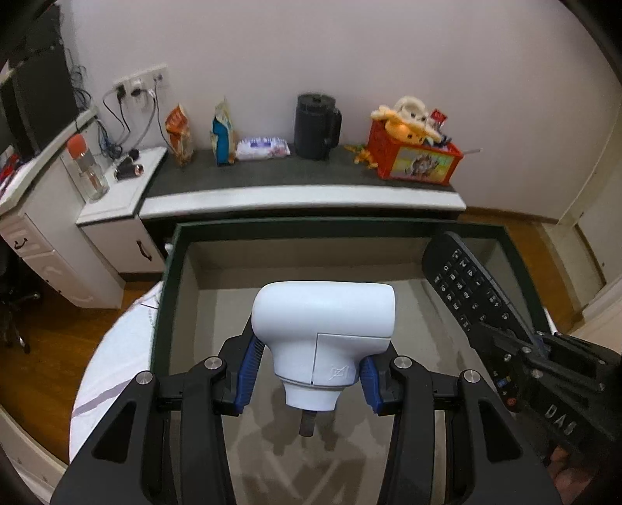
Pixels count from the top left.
- the low dark-topped shelf located at [295, 175] distance to camera (centimetres): 76.9
- the black jug located at [317, 126] camera range (centimetres): 71.2
- the open box located at [166, 295] depth value (centimetres): 12.1
